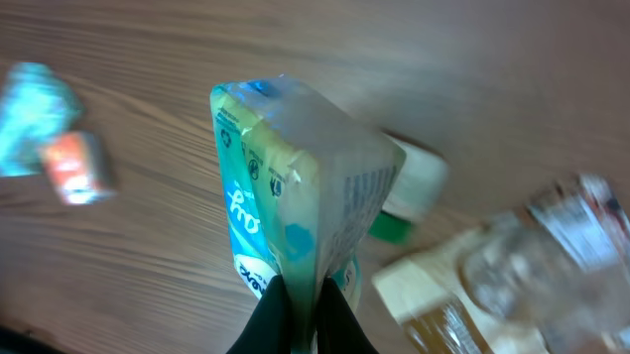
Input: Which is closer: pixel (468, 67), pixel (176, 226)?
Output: Pixel (468, 67).
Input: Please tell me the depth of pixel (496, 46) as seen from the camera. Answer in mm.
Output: About 288 millimetres.
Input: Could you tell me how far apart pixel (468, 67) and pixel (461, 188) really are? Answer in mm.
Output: About 114 millimetres.
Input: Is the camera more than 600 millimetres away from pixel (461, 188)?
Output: Nope.
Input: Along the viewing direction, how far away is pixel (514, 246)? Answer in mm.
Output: About 299 millimetres.
